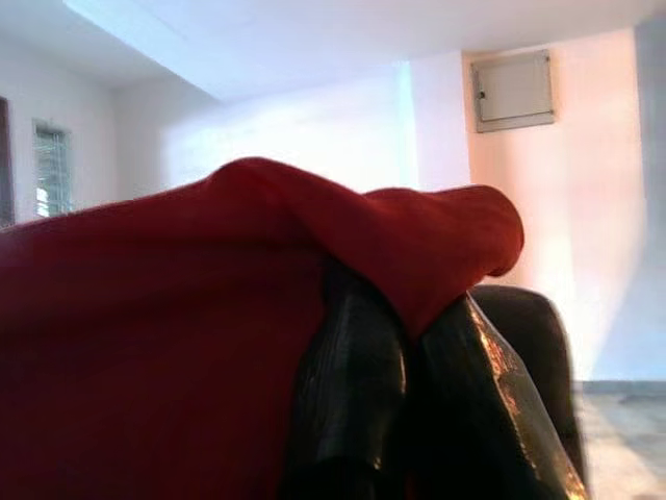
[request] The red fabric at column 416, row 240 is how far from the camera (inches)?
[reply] Approximately 2.7 inches
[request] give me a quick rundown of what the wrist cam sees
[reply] A large piece of red fabric fills the lower left and drapes over the dark gripper fingers. Behind it is a room with white walls, a small panel mounted high on the right and a louvered window on the left. Warm light falls on the right-hand wall, and a bit of pale floor shows at the lower right.
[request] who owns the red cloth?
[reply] Can't tell who owns it from the photo.
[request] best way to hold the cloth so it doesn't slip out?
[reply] pinch a thick fold firmly
